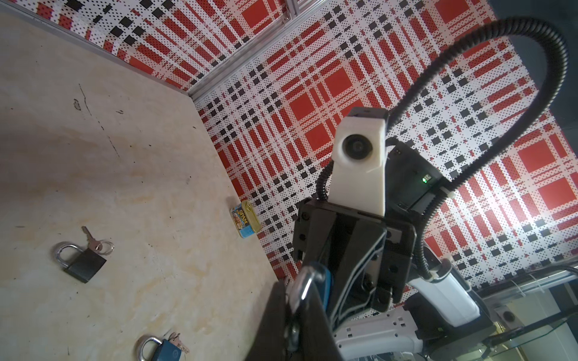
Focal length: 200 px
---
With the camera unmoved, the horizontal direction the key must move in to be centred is right.
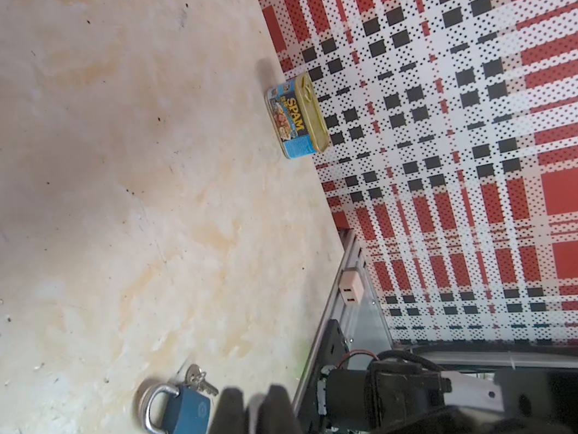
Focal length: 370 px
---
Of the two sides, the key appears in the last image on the left.
